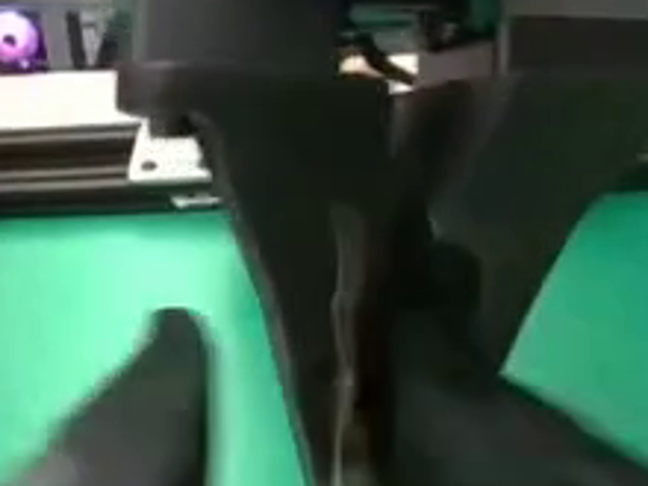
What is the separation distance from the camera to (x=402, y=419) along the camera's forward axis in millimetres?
92

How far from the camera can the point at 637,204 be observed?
522mm

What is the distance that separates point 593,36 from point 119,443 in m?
0.069

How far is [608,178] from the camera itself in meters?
0.118

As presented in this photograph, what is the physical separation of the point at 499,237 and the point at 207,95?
0.135 feet

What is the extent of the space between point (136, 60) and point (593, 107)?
0.172 feet

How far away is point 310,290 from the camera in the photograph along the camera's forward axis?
0.105 metres

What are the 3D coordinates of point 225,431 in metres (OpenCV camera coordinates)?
(-0.041, 0.075, 0.384)

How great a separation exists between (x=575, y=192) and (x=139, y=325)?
344 mm

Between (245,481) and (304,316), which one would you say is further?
(245,481)

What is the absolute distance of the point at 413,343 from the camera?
9.5 centimetres

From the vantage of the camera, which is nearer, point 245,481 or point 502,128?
point 502,128

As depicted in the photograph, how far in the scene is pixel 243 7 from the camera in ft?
0.316

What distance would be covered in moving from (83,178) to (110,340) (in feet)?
0.424

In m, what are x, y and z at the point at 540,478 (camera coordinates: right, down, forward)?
(0.015, 0.016, 0.070)

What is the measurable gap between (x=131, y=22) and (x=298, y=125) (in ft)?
0.067

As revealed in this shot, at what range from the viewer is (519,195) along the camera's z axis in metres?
0.116

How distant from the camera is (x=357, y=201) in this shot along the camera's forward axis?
0.104m

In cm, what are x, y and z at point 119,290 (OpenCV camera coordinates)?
(-10.2, 2.3, 46.3)

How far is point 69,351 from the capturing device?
425 mm
